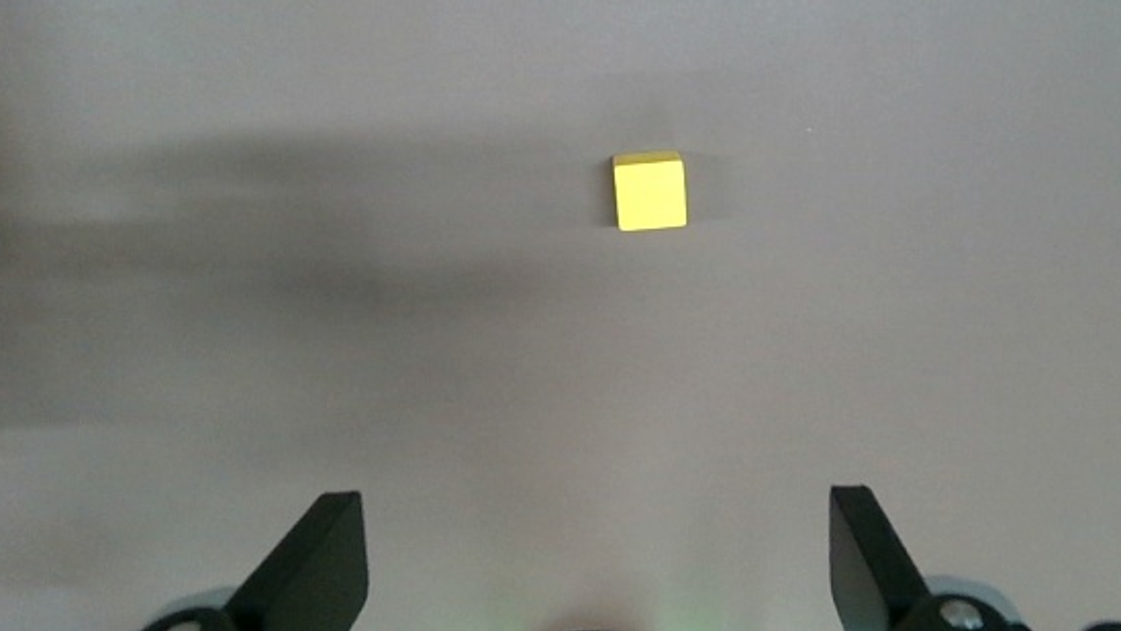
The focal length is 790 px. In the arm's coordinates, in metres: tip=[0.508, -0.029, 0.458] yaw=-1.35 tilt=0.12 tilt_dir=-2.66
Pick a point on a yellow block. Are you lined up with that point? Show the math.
Yellow block: at (648, 180)
Spot straight below the gripper: (611, 158)
Error right in the picture ≈ 0.026 m
Error up in the picture ≈ -0.010 m
Picture right, in the arm's axes = (cos(yaw), sin(yaw)) = (cos(-1.35), sin(-1.35)) = (0.219, -0.976)
Picture up, in the arm's axes = (-sin(yaw), cos(yaw)) = (0.976, 0.219)
Move = error right * picture right + error up * picture up = 0.026 * (0.219, -0.976) + (-0.010) * (0.976, 0.219) = (-0.004, -0.028) m
Target = tip + move = (0.508, -0.029) + (-0.004, -0.028) = (0.504, -0.057) m
Distance to move = sqrt((-0.004)^2 + (-0.028)^2) = 0.028 m
Lined up (within 0.02 m)? 0.028 >= 0.02, so no
